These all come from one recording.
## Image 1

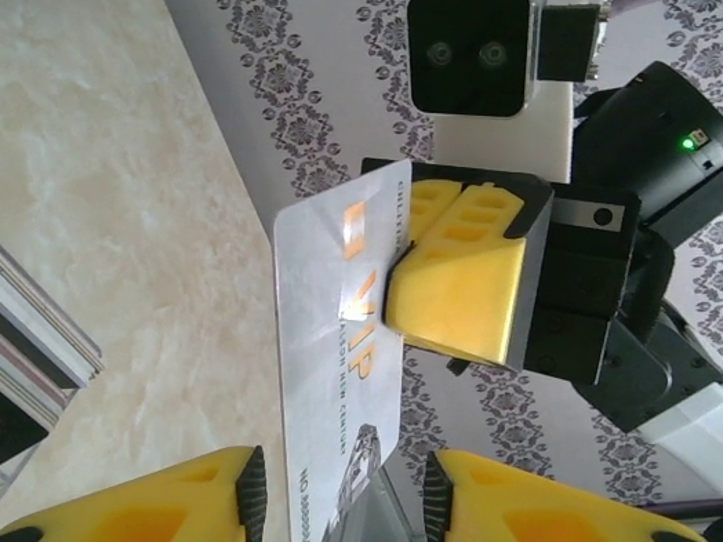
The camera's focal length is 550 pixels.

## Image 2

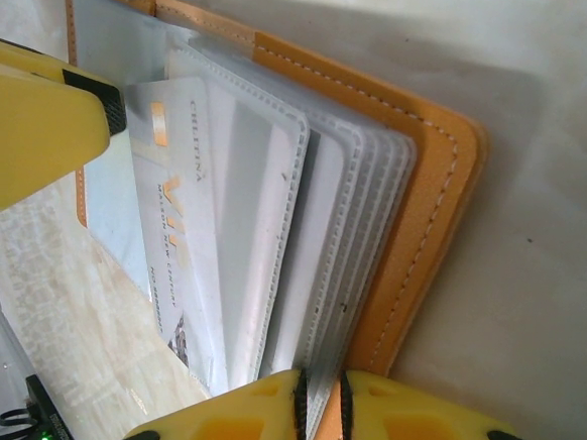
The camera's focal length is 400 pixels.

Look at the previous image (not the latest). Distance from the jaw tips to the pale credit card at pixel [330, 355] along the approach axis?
That'd be 1.0 inches.
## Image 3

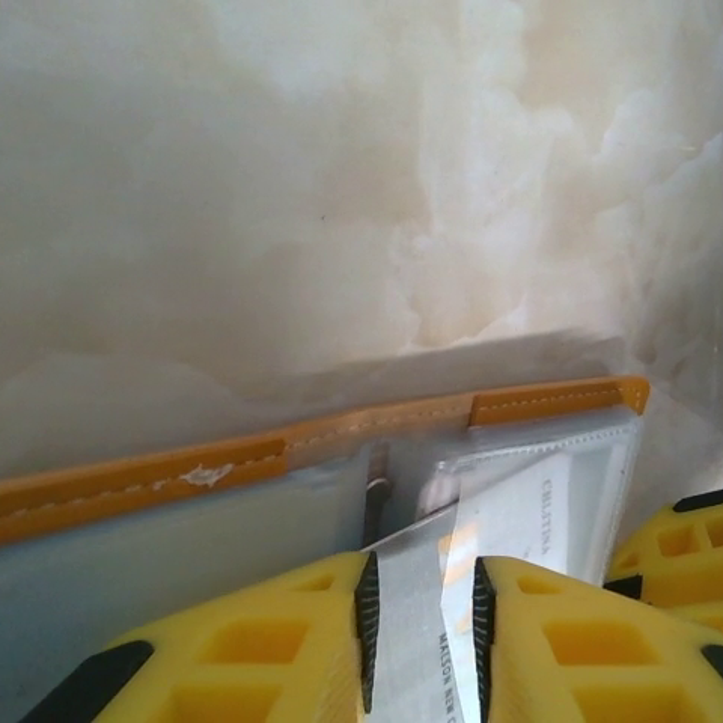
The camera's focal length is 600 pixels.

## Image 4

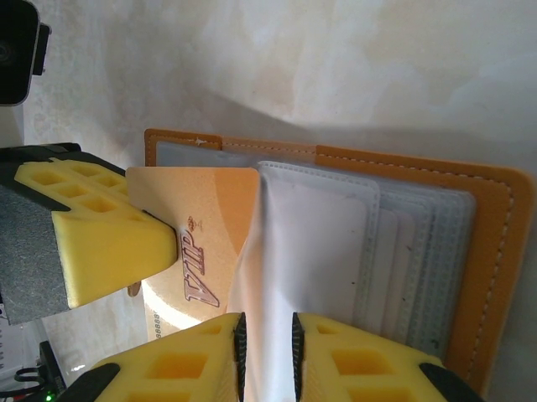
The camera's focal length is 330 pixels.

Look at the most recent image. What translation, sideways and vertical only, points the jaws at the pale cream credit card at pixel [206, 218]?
Move 0.9 inches to the left and 0.7 inches up to align with the pale cream credit card at pixel [206, 218].
